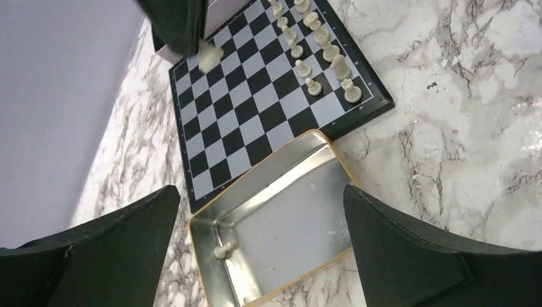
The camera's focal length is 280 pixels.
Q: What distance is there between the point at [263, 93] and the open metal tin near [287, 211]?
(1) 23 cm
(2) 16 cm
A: (2)
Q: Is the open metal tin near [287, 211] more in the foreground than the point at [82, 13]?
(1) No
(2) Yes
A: (2)
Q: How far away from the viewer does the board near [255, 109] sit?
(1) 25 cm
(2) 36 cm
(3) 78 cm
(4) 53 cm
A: (2)
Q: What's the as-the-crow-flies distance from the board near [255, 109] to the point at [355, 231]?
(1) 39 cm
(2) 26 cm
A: (2)
